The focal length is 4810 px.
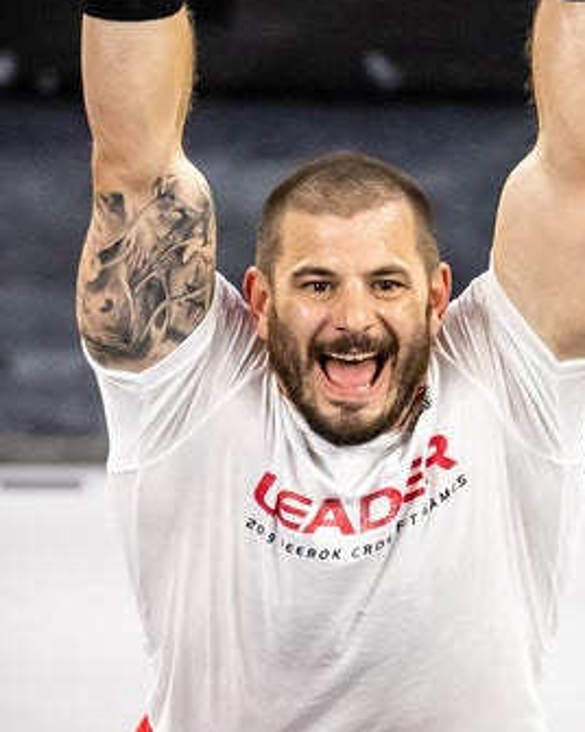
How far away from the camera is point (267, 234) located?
613 centimetres

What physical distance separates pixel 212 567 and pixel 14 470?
5638 mm

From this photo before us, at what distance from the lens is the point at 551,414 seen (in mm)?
6308

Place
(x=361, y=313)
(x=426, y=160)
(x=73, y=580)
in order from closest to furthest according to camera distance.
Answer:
(x=361, y=313) → (x=73, y=580) → (x=426, y=160)

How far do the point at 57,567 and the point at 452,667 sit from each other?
16.5 feet

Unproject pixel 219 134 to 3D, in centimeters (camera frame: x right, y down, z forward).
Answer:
(-21, -67, 1384)

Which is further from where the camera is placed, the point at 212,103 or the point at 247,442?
the point at 212,103

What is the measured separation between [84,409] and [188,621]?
19.5 ft

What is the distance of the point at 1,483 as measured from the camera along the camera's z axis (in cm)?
1186

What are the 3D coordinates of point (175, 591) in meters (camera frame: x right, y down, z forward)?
(-0.16, 0.30, 6.45)

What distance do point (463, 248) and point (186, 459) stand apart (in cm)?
661

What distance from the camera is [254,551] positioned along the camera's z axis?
248 inches

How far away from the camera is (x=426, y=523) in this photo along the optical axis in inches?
246

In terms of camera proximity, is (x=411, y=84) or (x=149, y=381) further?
(x=411, y=84)

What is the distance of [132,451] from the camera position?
636cm

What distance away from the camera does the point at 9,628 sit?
11.1 meters

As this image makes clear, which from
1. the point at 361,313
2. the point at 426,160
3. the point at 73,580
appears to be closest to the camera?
the point at 361,313

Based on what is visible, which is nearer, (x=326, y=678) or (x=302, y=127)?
(x=326, y=678)

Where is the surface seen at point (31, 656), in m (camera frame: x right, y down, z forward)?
(-0.60, 0.67, 11.03)

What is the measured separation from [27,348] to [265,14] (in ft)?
6.38

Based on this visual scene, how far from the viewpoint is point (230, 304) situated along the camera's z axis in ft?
21.3

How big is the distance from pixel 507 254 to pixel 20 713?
4725 millimetres

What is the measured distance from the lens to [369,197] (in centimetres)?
604
